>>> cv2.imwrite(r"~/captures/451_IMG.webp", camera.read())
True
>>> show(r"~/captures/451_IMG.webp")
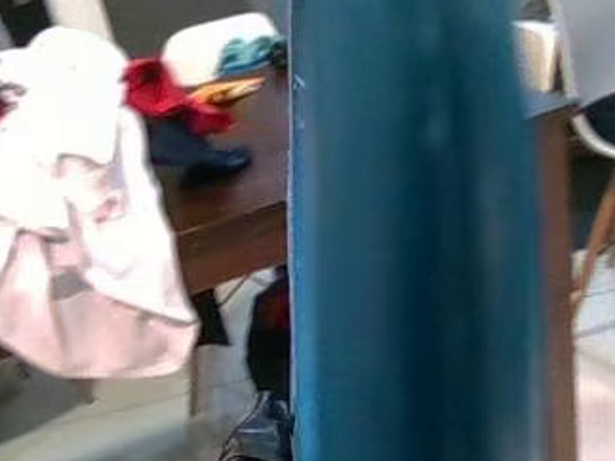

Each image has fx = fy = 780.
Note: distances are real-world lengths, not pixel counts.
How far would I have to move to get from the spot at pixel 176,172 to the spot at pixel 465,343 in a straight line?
86.3 centimetres
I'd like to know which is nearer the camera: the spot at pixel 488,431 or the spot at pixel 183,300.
the spot at pixel 488,431
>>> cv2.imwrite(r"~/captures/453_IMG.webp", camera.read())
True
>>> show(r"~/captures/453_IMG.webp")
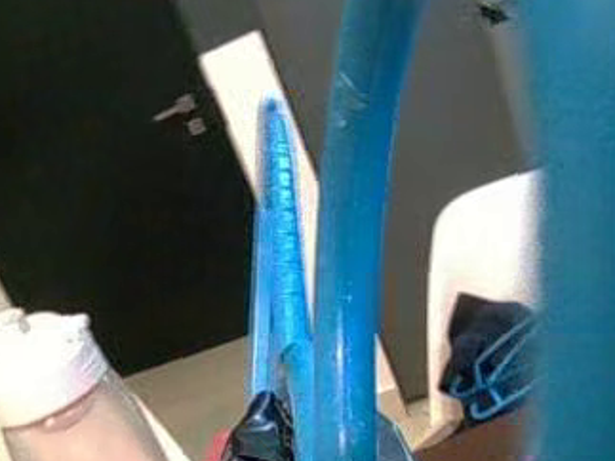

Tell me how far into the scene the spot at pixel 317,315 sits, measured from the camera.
7.3 centimetres
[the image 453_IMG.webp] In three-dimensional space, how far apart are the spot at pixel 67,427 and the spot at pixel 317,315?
35.1 centimetres
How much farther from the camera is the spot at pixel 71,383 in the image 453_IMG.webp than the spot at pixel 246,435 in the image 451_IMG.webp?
29.6 centimetres
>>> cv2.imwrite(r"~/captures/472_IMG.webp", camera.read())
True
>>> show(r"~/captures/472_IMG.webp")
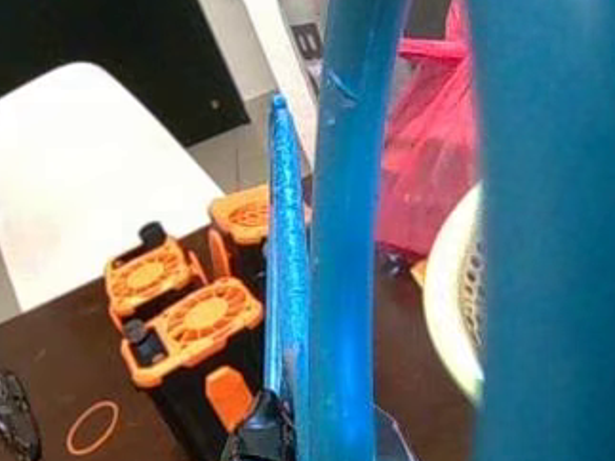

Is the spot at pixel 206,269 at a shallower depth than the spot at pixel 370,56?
no
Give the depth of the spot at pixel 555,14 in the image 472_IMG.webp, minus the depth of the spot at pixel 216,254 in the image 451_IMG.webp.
-69.4 centimetres
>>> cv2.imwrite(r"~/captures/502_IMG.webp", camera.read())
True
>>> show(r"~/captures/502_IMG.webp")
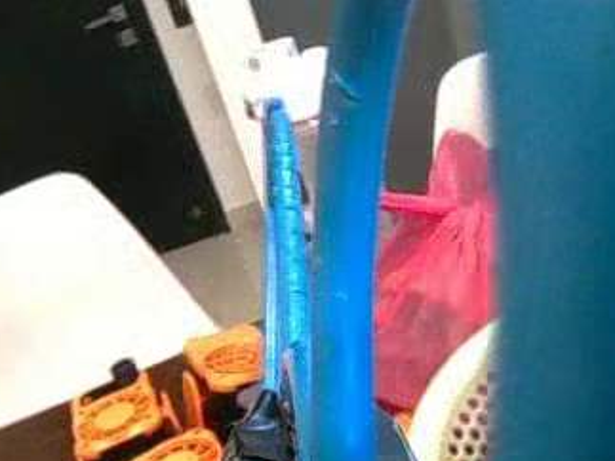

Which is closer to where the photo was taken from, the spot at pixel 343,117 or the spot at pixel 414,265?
the spot at pixel 343,117
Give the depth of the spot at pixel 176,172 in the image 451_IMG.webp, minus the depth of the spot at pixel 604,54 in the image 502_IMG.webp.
85.5 centimetres
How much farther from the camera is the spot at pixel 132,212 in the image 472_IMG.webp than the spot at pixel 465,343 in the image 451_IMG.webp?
111.0 centimetres
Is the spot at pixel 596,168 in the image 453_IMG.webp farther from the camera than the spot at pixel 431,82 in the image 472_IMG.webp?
no
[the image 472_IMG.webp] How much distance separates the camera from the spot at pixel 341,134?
6.8 centimetres
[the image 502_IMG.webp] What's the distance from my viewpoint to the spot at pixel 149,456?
42.6 centimetres
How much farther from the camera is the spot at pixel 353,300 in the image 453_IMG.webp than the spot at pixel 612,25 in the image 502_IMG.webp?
3.2 centimetres
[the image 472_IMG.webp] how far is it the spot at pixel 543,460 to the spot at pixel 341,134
3.5 centimetres
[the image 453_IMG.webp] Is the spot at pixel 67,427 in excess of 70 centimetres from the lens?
no
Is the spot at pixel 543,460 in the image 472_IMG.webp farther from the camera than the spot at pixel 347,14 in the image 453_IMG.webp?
no
